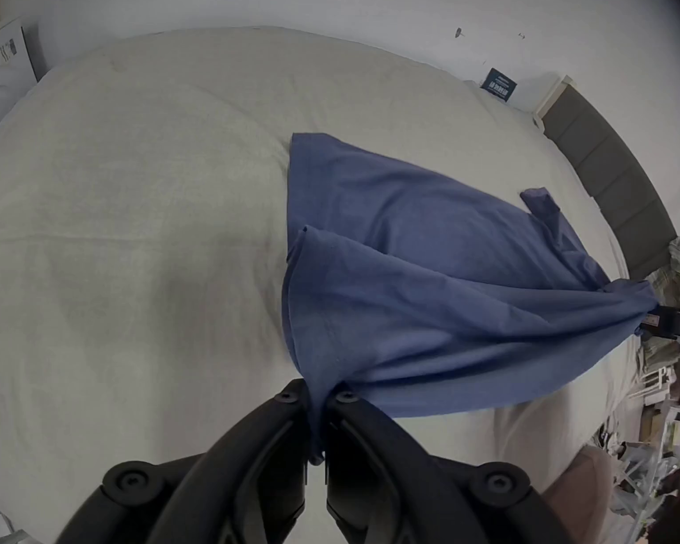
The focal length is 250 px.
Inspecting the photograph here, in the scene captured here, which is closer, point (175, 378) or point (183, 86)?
point (175, 378)

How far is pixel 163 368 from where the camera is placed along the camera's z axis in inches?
5.65

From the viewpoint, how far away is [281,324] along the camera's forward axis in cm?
18.2

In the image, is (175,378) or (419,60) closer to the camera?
(175,378)

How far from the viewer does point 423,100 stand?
438 mm

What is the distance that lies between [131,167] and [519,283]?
471 mm

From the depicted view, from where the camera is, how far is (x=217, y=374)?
0.510 ft

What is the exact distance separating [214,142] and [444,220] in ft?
0.890

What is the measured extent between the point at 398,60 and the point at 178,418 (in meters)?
0.899

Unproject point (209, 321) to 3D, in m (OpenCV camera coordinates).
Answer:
(-0.096, 0.037, 0.167)

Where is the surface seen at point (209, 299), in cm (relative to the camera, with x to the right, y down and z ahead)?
(-9.8, 2.1, 17.3)

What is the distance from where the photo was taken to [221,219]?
0.653 ft

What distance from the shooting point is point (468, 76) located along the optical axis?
75.0 centimetres

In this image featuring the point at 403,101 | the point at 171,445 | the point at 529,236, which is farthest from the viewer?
the point at 403,101

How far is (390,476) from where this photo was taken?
49mm

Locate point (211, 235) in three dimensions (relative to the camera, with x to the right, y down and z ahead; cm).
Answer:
(-10.8, -3.1, 19.1)

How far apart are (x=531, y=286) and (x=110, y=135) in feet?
1.917

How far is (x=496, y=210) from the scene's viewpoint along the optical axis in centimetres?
31.1

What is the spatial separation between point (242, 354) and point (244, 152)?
0.661 ft

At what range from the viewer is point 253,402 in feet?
0.512

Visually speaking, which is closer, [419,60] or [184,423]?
[184,423]

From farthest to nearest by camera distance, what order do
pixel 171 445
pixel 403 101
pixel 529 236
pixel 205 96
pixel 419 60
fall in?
pixel 419 60, pixel 403 101, pixel 529 236, pixel 205 96, pixel 171 445

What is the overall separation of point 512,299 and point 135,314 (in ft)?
1.218
